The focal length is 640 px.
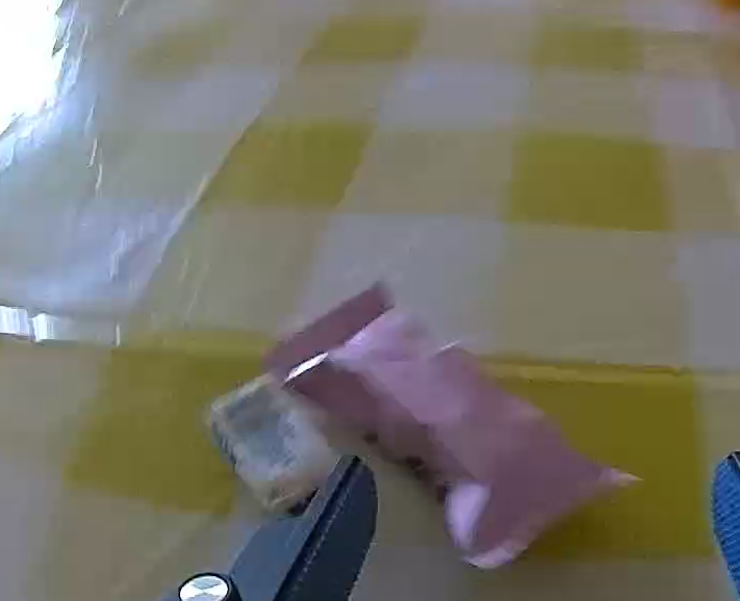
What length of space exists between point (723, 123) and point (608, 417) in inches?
6.19

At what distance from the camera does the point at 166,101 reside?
0.292 meters

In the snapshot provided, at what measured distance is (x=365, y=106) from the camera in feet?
0.854

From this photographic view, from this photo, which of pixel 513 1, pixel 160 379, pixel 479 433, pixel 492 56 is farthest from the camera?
pixel 513 1

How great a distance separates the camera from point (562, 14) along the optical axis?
1.029 feet

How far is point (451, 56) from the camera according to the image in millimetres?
285

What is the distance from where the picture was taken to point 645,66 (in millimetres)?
265

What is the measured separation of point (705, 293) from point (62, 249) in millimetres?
224

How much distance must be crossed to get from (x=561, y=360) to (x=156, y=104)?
23.1 centimetres

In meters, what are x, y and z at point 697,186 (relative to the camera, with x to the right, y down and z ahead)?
(0.113, -0.041, 0.201)

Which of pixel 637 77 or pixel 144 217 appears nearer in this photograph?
pixel 144 217

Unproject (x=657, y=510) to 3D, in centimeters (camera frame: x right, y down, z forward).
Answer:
(6.2, 4.8, 12.7)

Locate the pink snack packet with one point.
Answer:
(439, 415)

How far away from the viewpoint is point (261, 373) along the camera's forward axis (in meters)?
0.171

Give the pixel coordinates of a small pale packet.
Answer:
[266,438]

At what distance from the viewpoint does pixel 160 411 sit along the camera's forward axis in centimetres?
16.8

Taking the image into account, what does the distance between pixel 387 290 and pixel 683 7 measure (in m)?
0.275

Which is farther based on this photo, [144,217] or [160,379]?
[144,217]

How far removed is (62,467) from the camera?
15.9cm

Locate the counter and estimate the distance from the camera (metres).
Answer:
(577, 179), 0.211 metres
